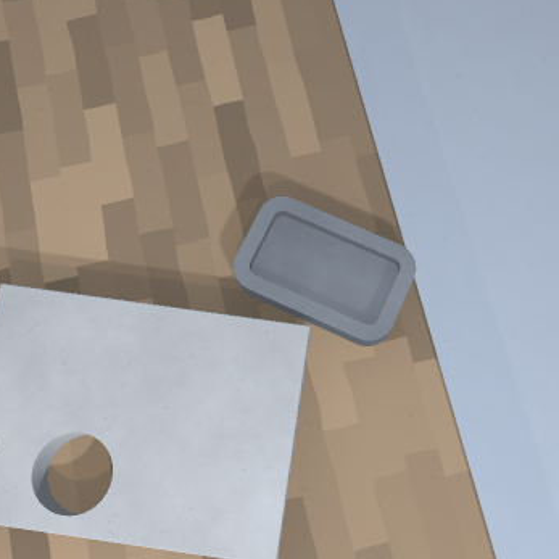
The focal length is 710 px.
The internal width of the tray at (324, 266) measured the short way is 41 millimeters.
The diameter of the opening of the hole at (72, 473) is 41 millimeters.
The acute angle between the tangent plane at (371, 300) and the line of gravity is 90°.
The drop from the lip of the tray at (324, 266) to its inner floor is 8 millimeters.
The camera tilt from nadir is 16°.
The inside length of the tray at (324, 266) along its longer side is 77 millimeters.
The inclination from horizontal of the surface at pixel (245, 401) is 0°.
